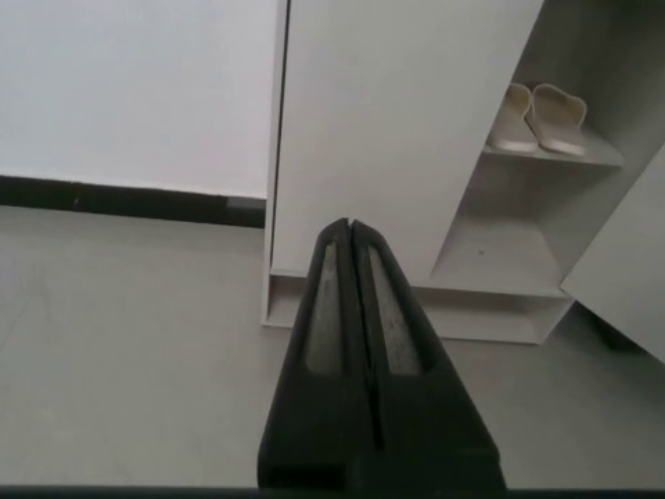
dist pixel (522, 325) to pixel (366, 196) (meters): 0.517
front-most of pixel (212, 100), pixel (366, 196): pixel (366, 196)
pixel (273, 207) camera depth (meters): 0.645
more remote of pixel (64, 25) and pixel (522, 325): pixel (522, 325)
